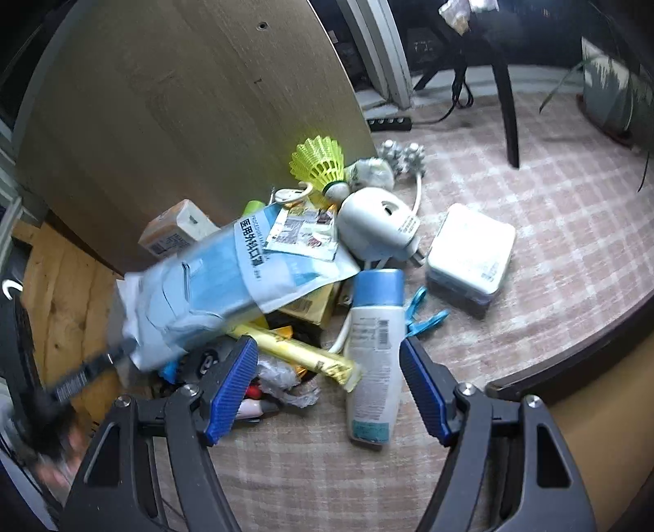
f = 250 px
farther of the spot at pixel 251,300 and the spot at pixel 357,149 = the spot at pixel 357,149
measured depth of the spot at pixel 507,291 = 18.4 cm
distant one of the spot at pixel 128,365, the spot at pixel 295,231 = the spot at pixel 128,365
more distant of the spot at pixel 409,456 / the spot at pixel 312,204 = the spot at pixel 312,204
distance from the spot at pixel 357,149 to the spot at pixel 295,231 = 13.1 cm
